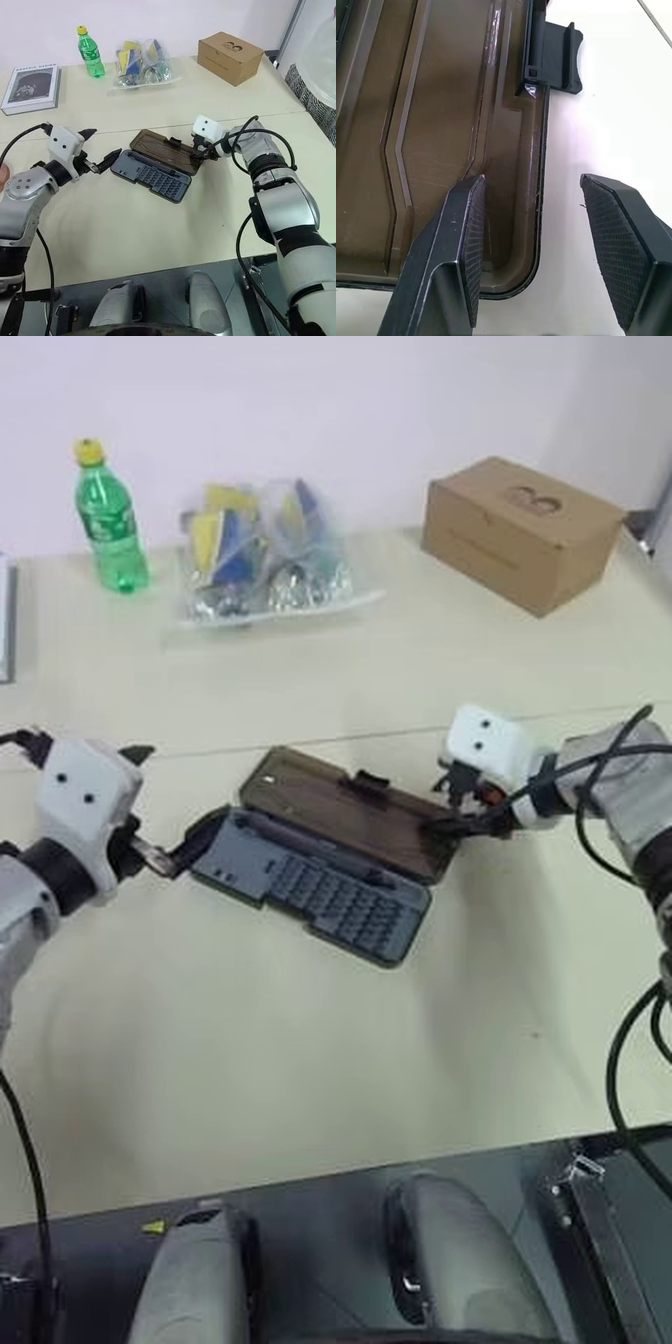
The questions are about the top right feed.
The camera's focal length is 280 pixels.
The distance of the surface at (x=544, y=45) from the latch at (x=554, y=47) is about 5 mm.
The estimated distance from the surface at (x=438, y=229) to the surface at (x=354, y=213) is 43 mm.
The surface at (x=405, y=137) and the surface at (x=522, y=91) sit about 53 mm from each other.
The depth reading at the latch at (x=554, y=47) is 125 mm.
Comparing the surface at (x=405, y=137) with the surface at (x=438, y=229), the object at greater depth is the surface at (x=405, y=137).
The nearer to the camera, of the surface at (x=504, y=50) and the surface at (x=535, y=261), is the surface at (x=535, y=261).
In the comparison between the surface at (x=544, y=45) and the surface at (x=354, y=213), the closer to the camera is the surface at (x=354, y=213).
